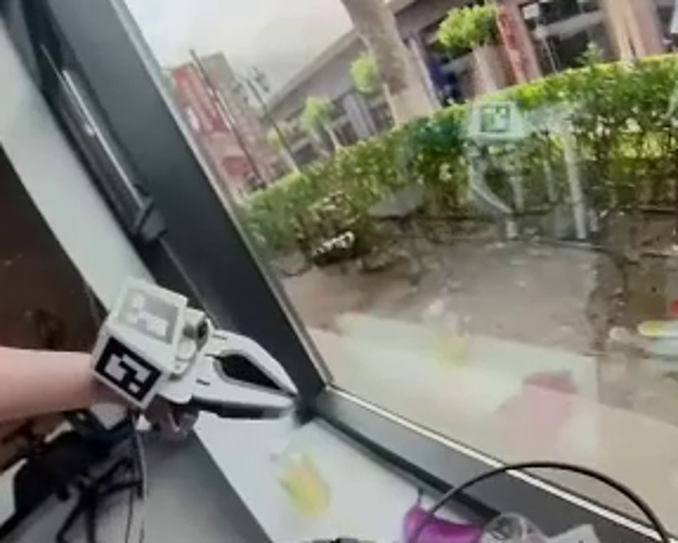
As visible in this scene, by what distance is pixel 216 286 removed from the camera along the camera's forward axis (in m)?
0.71

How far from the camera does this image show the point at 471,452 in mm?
518

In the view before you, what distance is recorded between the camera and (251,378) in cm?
35.6

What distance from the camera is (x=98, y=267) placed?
49.91 inches

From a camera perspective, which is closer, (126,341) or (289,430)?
(126,341)

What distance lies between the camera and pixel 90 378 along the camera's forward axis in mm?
301

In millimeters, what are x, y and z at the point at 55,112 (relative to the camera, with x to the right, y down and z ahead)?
(-1065, -684, 1173)

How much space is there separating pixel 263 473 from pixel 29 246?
7.055 ft

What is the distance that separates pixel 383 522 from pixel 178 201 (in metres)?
0.70

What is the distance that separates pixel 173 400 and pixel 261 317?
0.48 meters

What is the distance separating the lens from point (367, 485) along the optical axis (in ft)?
1.93

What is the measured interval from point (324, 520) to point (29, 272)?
2327 mm

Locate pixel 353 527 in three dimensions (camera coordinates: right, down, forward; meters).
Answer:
(0.029, 0.436, 0.508)

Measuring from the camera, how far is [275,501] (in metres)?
0.62

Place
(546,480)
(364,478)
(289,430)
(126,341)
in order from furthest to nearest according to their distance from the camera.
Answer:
1. (289,430)
2. (364,478)
3. (546,480)
4. (126,341)

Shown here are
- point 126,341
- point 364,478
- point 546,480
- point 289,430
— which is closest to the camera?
point 126,341

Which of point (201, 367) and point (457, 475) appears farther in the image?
point (457, 475)

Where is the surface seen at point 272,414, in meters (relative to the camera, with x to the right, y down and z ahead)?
(-0.064, 0.136, 0.321)

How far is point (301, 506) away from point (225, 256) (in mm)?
518

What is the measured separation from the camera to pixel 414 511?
497 mm

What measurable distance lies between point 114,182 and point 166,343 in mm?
1260

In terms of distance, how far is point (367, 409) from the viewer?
2.374ft
